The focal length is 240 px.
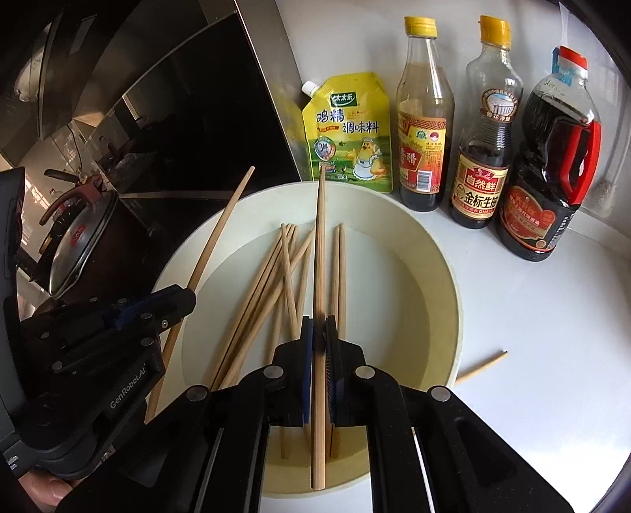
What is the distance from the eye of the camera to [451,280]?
157mm

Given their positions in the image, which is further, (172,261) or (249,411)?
(172,261)

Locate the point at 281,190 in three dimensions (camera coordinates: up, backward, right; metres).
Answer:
(0.088, -0.263, -0.040)

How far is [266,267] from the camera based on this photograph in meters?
0.269

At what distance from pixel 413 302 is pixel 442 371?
0.084 metres

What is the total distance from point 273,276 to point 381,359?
142 millimetres

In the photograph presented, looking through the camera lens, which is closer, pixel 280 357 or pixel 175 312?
pixel 280 357

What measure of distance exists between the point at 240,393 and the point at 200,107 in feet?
1.211

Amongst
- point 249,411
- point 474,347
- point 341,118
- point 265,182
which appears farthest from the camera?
point 265,182

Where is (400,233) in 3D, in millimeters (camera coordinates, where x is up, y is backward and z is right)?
(34, -222, 80)

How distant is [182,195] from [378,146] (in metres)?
0.447

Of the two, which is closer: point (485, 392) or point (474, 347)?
point (485, 392)

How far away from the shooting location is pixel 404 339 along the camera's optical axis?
0.646 feet

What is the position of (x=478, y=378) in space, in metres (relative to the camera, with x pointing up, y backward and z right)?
(-0.105, -0.177, 0.154)

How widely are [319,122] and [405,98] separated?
0.141 m

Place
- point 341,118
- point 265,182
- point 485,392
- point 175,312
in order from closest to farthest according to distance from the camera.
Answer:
point 175,312 → point 485,392 → point 341,118 → point 265,182

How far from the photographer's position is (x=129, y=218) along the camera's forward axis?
271 millimetres

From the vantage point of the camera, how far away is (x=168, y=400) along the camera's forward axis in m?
0.176

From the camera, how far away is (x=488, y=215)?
242 mm

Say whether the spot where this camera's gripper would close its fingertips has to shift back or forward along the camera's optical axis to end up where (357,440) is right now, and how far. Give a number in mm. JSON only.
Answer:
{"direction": "forward", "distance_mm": 27}

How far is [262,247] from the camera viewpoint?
0.963 ft

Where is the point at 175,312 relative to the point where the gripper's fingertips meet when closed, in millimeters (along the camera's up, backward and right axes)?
(9, -4, -91)

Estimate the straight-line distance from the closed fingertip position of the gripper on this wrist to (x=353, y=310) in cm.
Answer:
9.9

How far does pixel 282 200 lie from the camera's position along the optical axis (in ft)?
0.891

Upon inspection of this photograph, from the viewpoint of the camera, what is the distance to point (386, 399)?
0.064 meters

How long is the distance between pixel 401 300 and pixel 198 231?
23.3 cm

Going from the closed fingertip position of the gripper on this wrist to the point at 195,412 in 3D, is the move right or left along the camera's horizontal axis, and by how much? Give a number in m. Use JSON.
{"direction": "left", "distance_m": 0.038}
